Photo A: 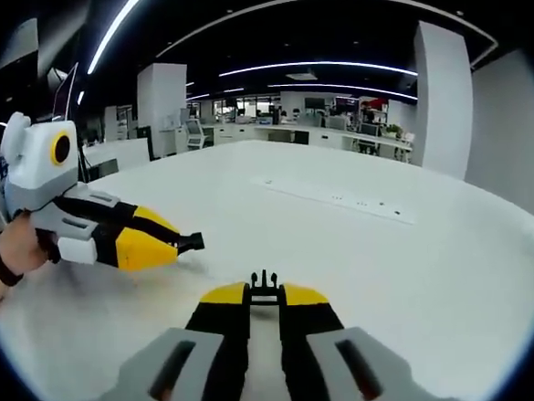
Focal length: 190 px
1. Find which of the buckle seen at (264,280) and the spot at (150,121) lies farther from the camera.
the spot at (150,121)
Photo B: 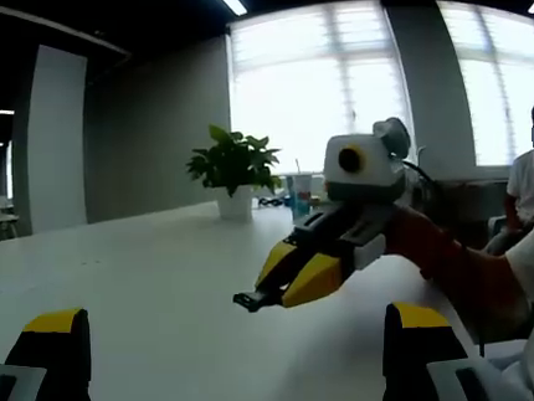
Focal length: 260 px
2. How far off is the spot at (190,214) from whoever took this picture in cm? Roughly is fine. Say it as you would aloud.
one hundred sixteen centimetres
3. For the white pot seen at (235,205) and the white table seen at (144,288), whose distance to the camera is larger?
the white pot
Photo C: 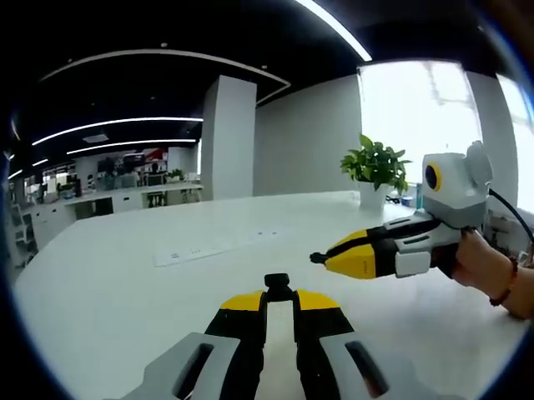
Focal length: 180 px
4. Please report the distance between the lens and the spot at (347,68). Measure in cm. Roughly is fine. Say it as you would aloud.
one hundred eighty-six centimetres
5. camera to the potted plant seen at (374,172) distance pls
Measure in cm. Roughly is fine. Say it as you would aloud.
sixty-eight centimetres
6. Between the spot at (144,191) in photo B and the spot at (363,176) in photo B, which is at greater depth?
the spot at (144,191) in photo B
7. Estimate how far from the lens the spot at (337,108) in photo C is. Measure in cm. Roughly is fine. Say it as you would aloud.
two hundred fifteen centimetres
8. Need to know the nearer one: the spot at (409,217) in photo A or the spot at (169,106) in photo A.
the spot at (409,217) in photo A
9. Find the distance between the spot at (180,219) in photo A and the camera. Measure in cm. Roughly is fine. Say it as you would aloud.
twenty-three centimetres
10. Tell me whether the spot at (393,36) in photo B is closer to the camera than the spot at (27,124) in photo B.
no
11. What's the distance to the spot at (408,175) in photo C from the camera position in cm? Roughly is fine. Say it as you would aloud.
one hundred sixty-seven centimetres
